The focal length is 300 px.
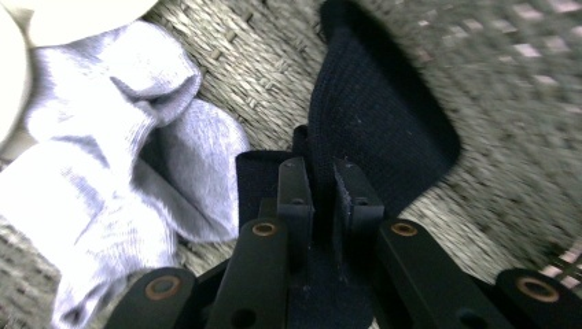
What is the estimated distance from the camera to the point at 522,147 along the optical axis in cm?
13.8

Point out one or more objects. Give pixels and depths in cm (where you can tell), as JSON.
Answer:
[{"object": "grey sock", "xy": [115, 137], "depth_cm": 9.0}, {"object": "black sock", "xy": [374, 108]}]

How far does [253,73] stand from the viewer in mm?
137

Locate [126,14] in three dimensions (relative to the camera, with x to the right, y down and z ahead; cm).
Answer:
(-6.7, -6.2, 12.1)

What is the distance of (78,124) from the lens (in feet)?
0.37

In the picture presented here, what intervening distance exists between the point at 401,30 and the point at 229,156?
87mm

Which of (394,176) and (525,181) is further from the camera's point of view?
(525,181)

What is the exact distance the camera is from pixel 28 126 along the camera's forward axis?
120mm

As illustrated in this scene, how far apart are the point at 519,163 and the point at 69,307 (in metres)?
0.21

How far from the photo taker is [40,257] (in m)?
0.16

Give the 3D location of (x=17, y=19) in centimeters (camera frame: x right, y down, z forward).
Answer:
(-10.8, -5.7, 11.7)

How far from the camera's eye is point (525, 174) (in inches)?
5.59

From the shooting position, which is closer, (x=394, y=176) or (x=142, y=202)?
(x=142, y=202)

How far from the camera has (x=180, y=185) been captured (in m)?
0.14

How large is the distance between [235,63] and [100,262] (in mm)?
106

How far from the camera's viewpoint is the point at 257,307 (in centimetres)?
4.8

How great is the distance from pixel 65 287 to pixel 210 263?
0.201 ft

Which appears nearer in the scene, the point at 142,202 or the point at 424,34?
the point at 142,202
